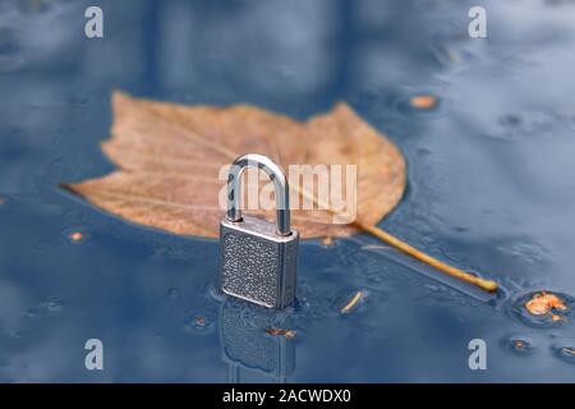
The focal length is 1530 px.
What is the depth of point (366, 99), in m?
0.477
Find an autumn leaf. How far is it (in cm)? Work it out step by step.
Position in the image: (224, 134)
Opposite edges: (63, 184), (496, 284)
Apparent size = sqrt((496 - 63)^2 + (284 - 184)^2) = 444 px
Physical size ≈ 12.7 cm
Depth = focal length * physical size / apparent size = 1530 * 12.7 / 444 = 43.8 cm
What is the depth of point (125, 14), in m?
0.516
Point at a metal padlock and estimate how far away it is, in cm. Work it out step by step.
Position in the image: (258, 242)
Opposite edges: (252, 154), (262, 304)
Apparent size = sqrt((262 - 252)^2 + (304 - 154)^2) = 150 px
Physical size ≈ 3.8 cm
Depth = focal length * physical size / apparent size = 1530 * 3.8 / 150 = 38.8 cm
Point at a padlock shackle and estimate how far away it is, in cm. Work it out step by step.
Position in the image: (277, 185)
Opposite edges: (234, 161), (290, 233)
Apparent size = sqrt((290 - 234)^2 + (233 - 161)^2) = 91 px
Physical size ≈ 2.2 cm
Depth = focal length * physical size / apparent size = 1530 * 2.2 / 91 = 37.0 cm
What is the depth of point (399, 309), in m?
0.388
